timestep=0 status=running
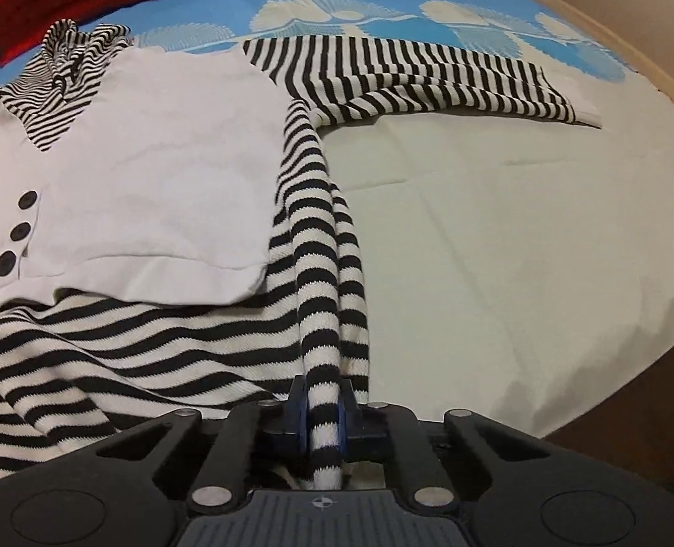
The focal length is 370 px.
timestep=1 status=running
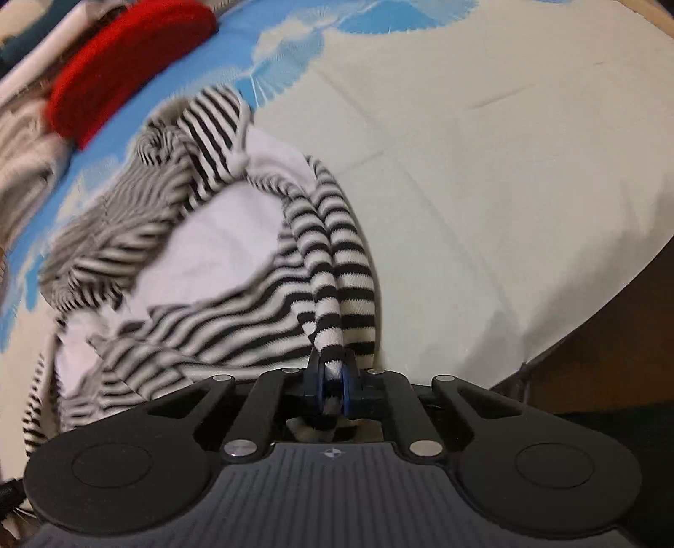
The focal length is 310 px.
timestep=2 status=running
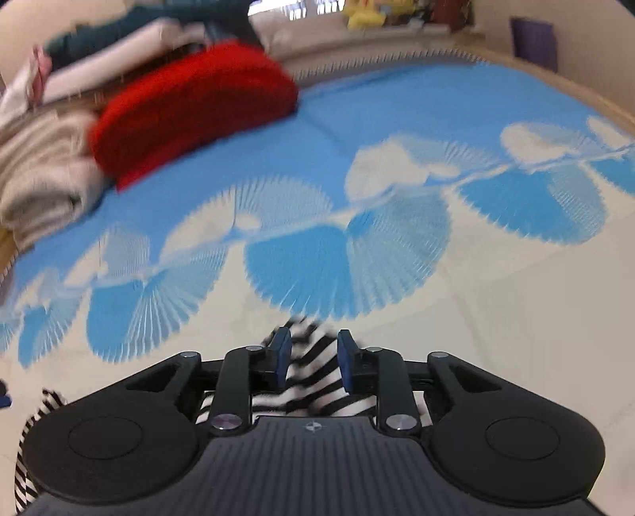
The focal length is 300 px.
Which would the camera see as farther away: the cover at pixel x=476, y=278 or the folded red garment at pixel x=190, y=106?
the folded red garment

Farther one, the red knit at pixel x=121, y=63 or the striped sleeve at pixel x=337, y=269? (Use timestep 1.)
the red knit

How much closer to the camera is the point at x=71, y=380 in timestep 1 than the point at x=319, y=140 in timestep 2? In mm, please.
289 millimetres

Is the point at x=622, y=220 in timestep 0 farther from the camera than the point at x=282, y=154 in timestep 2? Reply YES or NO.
NO

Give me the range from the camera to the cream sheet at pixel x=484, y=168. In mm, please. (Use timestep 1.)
210 millimetres

